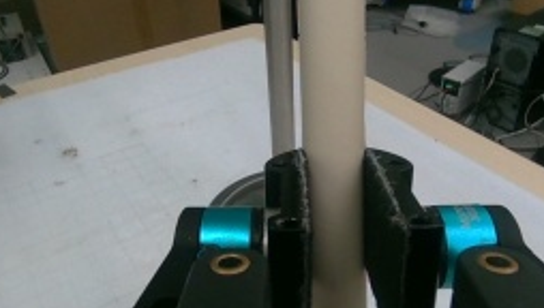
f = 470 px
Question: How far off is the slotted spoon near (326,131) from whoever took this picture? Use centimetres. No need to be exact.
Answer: Around 10 cm.

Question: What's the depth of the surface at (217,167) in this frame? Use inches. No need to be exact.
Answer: Around 19 in.

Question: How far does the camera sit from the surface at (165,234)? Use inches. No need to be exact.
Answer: Around 16 in.

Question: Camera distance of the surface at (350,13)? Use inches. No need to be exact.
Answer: Around 4 in.

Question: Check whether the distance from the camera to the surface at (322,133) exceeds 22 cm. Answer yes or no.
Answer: No.

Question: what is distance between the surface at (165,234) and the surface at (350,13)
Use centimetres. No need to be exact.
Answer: Around 34 cm.

